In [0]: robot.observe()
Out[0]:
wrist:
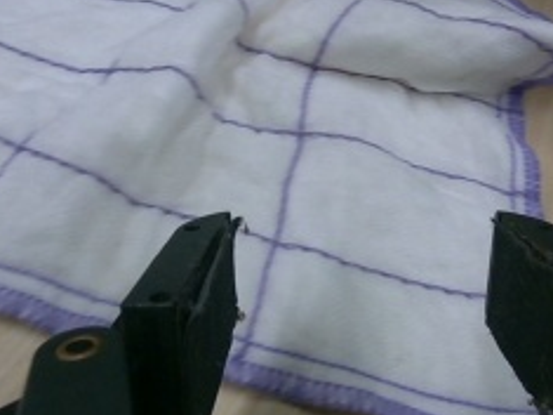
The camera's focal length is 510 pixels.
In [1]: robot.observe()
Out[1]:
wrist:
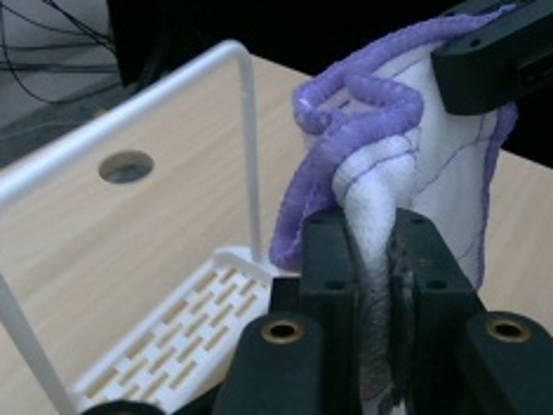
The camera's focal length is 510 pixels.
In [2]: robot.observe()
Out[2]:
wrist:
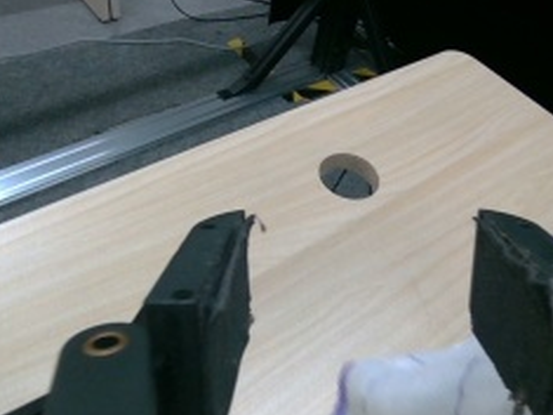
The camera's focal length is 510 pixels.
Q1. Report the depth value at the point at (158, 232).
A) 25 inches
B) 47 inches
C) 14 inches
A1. C

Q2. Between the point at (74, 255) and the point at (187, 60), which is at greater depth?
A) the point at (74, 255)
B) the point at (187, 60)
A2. B

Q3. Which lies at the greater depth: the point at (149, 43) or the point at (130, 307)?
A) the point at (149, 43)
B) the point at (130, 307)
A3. A

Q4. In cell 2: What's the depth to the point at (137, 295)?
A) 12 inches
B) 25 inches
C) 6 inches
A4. A

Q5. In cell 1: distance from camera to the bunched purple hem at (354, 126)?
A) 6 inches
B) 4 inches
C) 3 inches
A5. B

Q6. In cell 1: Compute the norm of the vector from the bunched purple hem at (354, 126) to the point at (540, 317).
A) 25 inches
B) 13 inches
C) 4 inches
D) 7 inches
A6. B

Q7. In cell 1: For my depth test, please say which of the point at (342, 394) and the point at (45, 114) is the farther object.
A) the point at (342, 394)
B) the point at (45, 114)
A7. B

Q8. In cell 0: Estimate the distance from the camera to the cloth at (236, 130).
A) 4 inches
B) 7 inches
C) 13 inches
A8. B

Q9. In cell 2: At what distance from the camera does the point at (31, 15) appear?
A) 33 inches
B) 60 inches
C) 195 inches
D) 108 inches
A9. B

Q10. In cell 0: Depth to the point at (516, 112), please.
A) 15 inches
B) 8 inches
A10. B

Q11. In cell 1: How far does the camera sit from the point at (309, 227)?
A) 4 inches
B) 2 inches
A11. A

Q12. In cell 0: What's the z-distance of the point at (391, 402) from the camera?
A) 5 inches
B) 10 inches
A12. A

